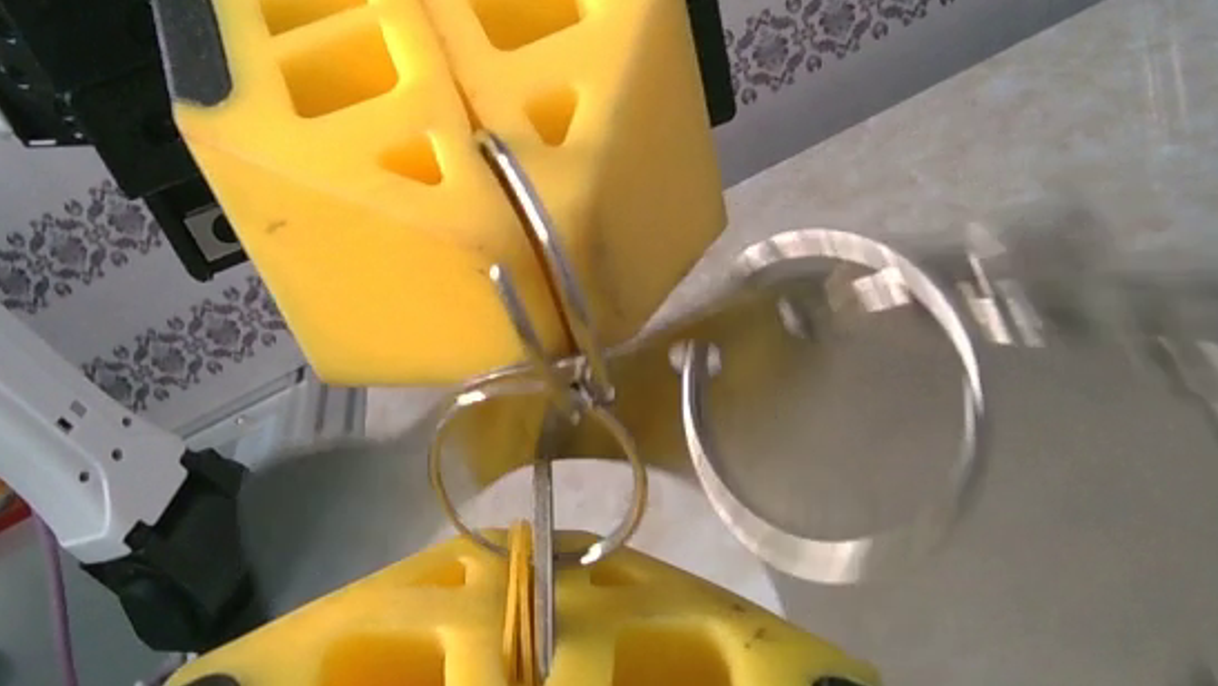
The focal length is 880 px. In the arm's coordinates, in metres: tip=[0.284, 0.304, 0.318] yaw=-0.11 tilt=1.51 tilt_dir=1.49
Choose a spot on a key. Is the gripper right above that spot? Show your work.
Key: pixel (544, 575)
Going straight down, the gripper lands at: (531, 580)
Error right in the picture ≈ 0.007 m
Error up in the picture ≈ -0.011 m
Picture right, in the arm's axes = (cos(yaw), sin(yaw)) = (cos(-0.11), sin(-0.11)) = (0.994, -0.110)
Picture up, in the arm's axes = (-sin(yaw), cos(yaw)) = (0.110, 0.994)
Move = error right × picture right + error up × picture up = 0.007 × (0.994, -0.110) + (-0.011) × (0.110, 0.994) = (0.006, -0.012) m
New position = tip + move = (0.284, 0.304) + (0.006, -0.012) = (0.290, 0.292) m
Length of the move = √(0.006² + (-0.012)²) = 0.013 m
Lined up (within 0.02 m)? 0.013 < 0.02, so yes
